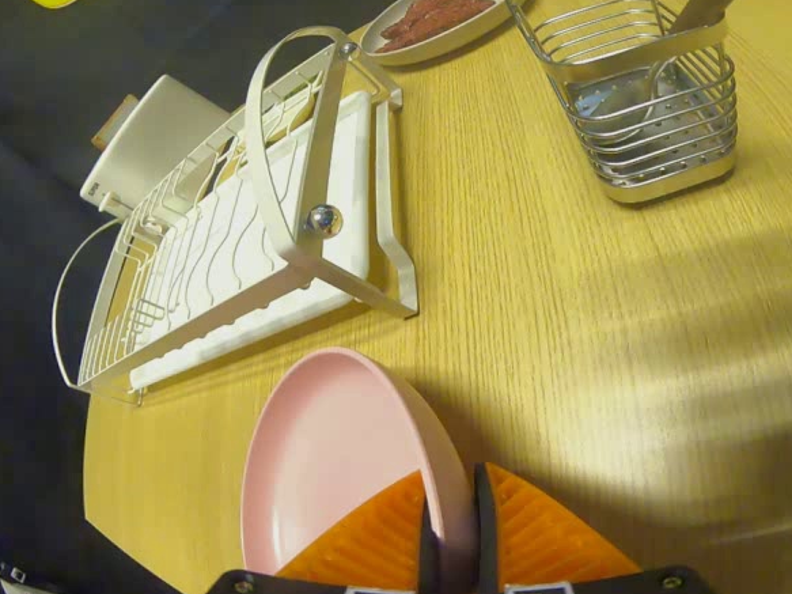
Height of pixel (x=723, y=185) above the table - 0.0 cm
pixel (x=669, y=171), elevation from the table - 1.7 cm
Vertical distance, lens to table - 17.6 cm
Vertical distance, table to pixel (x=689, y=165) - 1.8 cm
